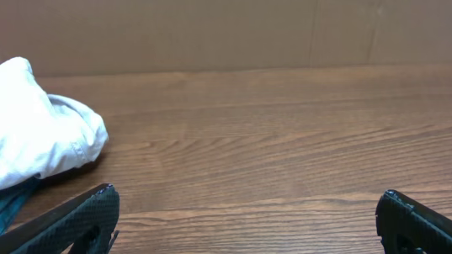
The blue cloth at (1, 206) sits 31.0 centimeters from the gripper's fingertips.
